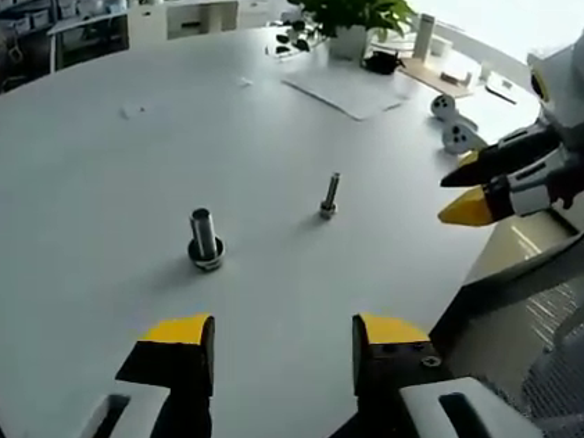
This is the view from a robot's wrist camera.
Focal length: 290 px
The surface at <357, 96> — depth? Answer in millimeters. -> around 642 millimeters
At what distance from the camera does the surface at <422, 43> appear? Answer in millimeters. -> around 962 millimeters
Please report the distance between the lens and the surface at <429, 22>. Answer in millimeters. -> around 891 millimeters
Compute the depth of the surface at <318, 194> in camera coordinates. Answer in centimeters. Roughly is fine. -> around 39 centimeters
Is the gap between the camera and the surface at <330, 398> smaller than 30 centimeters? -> yep
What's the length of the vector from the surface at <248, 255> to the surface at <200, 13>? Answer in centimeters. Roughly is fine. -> around 493 centimeters
